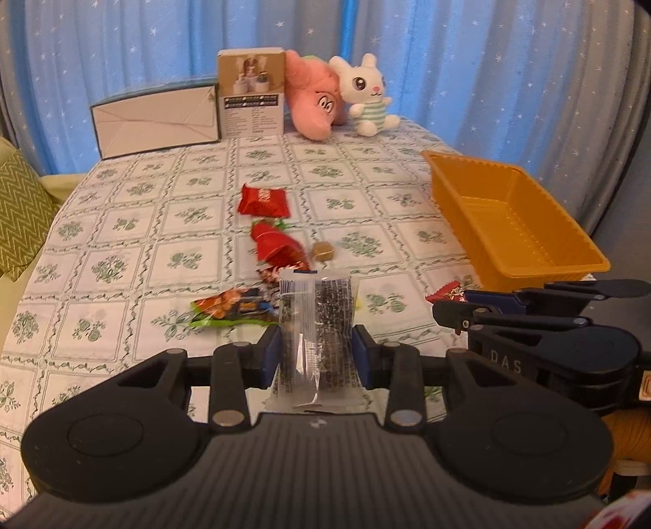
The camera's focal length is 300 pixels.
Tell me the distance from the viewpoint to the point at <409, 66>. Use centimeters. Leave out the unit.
72.9
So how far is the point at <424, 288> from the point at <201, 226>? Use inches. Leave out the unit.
10.9
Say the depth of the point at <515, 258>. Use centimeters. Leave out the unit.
35.8
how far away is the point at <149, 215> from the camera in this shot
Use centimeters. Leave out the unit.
37.2
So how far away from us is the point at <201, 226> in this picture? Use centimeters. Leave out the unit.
36.3
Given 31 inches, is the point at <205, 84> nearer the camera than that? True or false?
true
